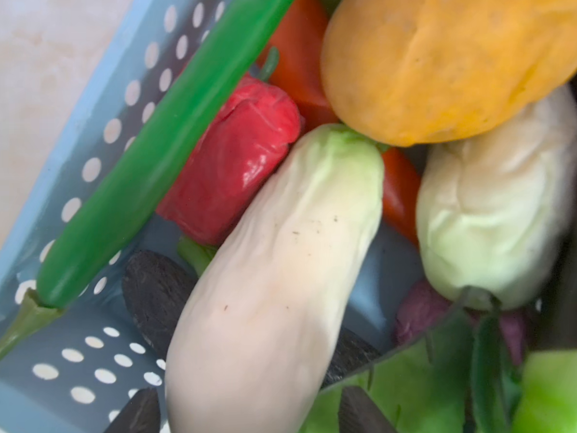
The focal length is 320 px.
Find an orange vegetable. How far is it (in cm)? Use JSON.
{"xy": [453, 39], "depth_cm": 8.6}
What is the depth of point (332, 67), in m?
0.106
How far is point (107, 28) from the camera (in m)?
0.193
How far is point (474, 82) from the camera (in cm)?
9.1
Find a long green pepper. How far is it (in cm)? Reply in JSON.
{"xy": [169, 150], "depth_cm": 8.9}
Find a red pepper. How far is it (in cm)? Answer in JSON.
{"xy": [229, 164], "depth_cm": 11.7}
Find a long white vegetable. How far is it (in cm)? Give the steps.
Location: (268, 309)
Edge pixels: (201, 274), (340, 328)
Apparent size = sqrt((340 - 201)^2 + (328 - 274)^2) = 149 px
True size: about 4.8 cm
Distance from the camera = focal length * true size / apparent size = 320 * 4.8 / 149 = 10.3 cm
